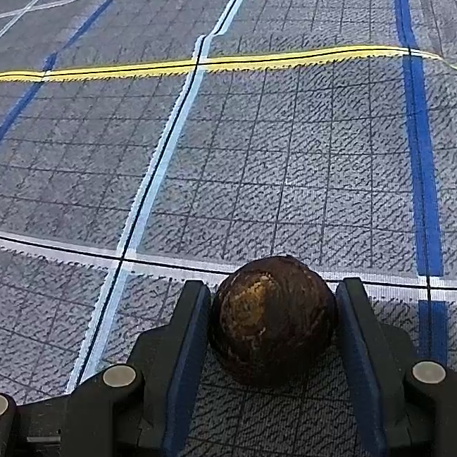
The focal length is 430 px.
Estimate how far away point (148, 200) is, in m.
0.161
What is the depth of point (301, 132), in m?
0.175
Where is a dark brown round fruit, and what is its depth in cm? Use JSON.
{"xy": [272, 312], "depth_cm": 10.2}
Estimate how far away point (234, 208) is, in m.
0.154
